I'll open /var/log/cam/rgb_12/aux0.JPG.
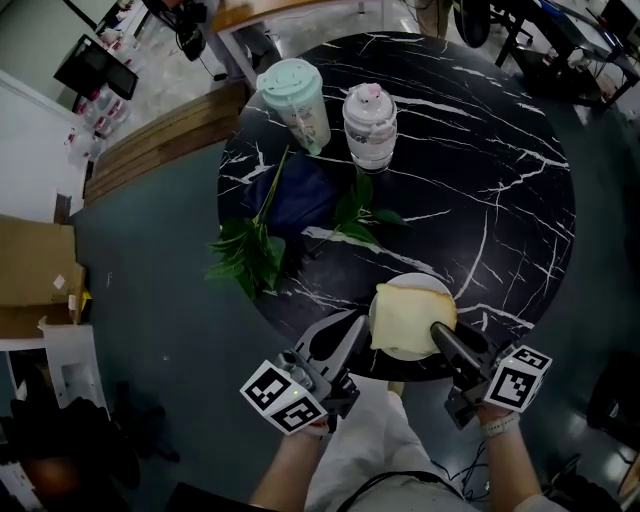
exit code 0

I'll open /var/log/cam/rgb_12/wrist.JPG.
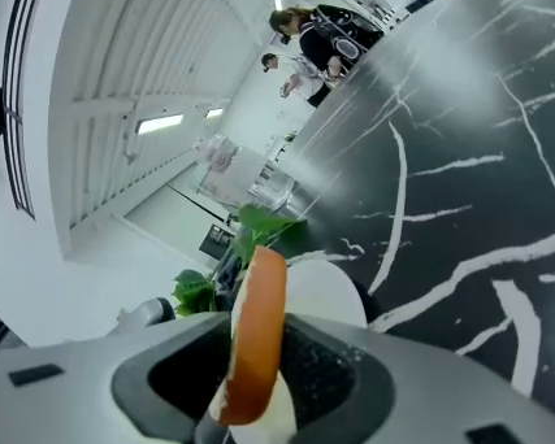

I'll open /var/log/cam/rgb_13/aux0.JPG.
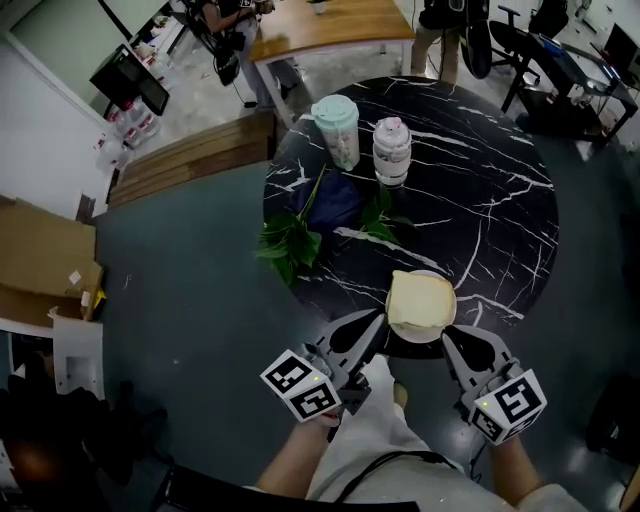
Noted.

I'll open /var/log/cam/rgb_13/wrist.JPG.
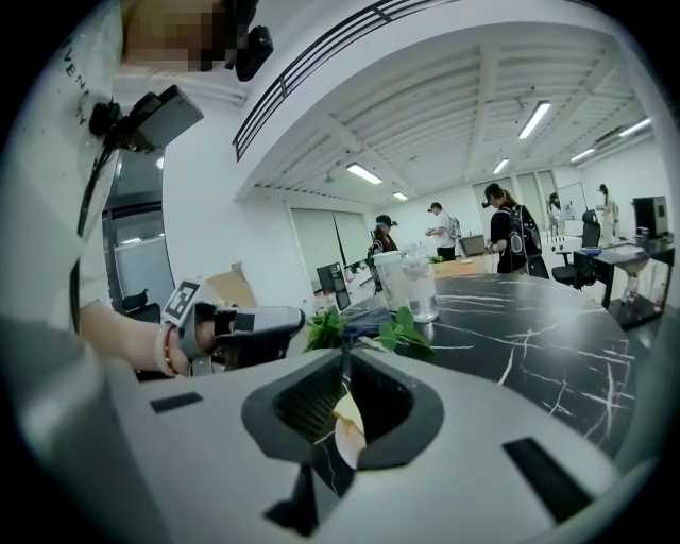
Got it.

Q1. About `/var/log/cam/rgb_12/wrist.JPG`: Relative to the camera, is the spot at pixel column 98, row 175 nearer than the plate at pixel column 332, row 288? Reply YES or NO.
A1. NO

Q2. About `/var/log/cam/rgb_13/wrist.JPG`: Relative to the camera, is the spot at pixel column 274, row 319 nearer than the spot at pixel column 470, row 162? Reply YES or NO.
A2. YES

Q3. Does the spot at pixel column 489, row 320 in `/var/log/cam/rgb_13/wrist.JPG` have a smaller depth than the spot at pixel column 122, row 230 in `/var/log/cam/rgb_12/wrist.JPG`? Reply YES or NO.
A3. YES

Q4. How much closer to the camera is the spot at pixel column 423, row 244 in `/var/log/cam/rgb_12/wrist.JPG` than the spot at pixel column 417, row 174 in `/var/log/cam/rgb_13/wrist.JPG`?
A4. 371.6 centimeters

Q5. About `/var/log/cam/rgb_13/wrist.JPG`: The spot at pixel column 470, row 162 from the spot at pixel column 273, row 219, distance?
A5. 492.5 centimeters

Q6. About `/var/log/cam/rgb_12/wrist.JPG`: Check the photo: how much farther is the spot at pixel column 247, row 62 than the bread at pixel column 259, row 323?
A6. 446.5 centimeters

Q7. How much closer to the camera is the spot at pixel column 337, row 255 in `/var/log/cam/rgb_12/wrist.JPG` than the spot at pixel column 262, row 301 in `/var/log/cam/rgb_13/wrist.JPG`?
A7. 248.0 centimeters

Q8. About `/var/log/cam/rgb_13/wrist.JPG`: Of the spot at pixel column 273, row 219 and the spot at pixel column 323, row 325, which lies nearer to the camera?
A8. the spot at pixel column 323, row 325

